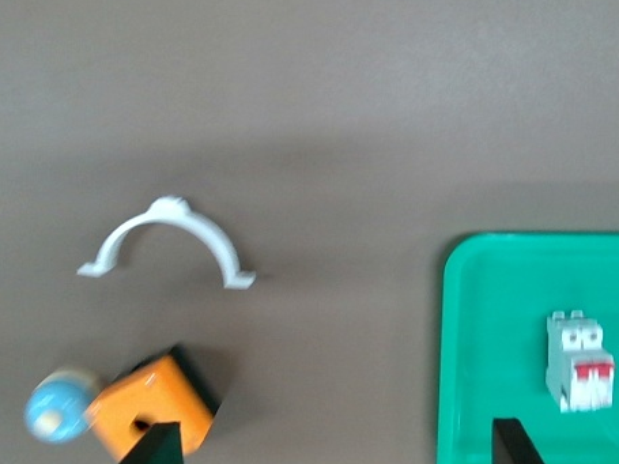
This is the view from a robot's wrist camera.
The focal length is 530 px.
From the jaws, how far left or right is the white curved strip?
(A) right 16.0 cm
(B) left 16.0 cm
(B)
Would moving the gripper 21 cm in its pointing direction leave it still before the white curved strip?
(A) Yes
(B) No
(A)
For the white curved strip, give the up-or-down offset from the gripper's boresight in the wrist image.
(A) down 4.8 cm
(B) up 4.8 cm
(B)
